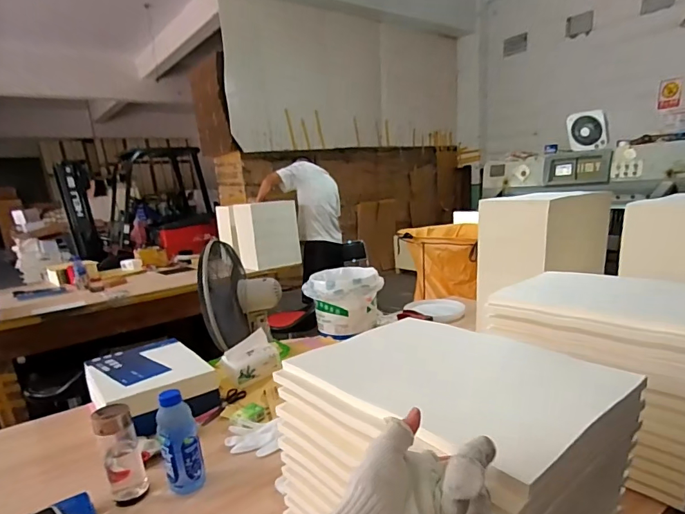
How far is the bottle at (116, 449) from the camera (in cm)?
83.4
